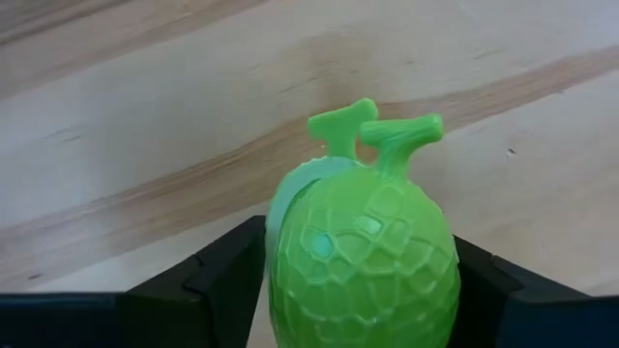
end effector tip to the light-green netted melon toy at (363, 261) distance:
46 millimetres
